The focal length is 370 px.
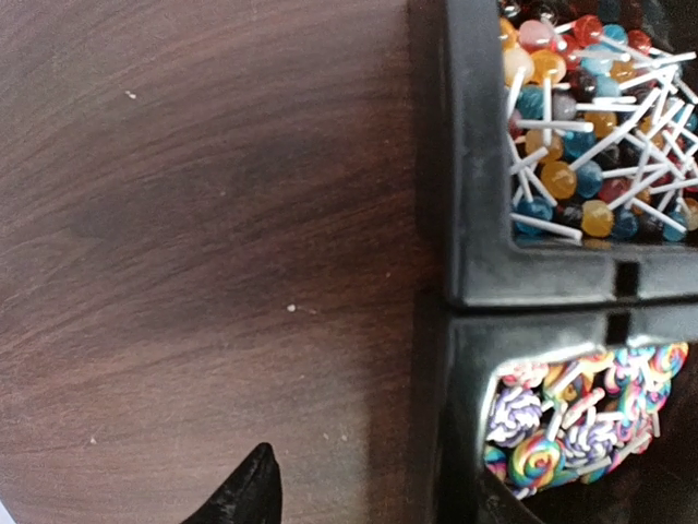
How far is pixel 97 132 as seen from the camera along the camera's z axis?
12.0 centimetres

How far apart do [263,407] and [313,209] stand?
8.1 cm

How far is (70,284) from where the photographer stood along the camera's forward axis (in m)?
0.128

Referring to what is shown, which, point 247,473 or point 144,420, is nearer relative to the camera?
point 247,473

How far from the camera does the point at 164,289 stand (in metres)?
0.130

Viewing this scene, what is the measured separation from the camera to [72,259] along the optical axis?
0.127 m

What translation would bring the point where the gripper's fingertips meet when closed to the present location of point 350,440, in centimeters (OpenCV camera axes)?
(-0.4, 1.6, 4.9)

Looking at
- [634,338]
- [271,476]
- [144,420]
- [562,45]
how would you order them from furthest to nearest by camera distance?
[144,420]
[562,45]
[271,476]
[634,338]

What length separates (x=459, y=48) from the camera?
0.049m

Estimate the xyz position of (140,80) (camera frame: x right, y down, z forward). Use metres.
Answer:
(-0.089, -0.079, 0.118)

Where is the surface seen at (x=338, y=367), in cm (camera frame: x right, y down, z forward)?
(-0.7, 3.6, 13.7)

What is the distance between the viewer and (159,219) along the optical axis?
12.7 centimetres

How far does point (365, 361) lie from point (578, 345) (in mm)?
91

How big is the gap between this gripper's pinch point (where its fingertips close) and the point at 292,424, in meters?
0.055

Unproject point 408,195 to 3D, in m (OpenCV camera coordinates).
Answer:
(0.018, -0.028, 0.129)

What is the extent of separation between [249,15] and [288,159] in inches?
2.54

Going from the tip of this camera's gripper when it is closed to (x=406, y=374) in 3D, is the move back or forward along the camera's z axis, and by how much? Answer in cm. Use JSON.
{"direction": "forward", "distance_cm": 4.6}

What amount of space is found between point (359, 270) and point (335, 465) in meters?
0.085

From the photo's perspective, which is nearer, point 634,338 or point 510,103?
point 634,338

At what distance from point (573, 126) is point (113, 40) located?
0.628ft

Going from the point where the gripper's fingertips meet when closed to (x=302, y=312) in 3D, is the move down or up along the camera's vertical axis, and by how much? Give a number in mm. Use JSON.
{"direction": "up", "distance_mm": 38}

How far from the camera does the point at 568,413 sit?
0.127 metres

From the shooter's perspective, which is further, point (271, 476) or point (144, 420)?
point (144, 420)

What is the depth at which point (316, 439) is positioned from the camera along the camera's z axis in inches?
5.56

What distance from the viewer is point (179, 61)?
0.118 m

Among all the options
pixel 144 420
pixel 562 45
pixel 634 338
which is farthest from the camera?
pixel 144 420

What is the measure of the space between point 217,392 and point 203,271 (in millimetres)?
50
